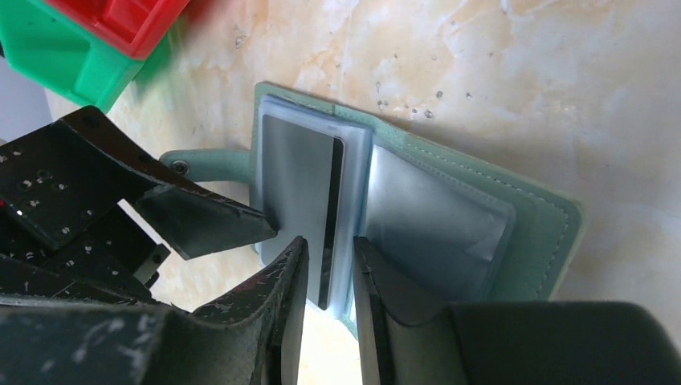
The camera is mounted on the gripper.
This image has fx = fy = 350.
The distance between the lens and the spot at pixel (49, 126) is 0.173 metres.
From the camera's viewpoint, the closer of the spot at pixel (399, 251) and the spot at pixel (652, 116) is the spot at pixel (652, 116).
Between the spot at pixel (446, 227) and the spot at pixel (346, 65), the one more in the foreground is the spot at pixel (446, 227).
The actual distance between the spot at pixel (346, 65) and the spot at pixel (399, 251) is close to 0.078 metres.
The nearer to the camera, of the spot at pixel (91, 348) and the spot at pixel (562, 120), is the spot at pixel (91, 348).
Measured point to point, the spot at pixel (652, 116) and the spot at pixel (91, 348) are 0.114 metres apart.
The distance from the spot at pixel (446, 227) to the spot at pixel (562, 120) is 0.046 metres.
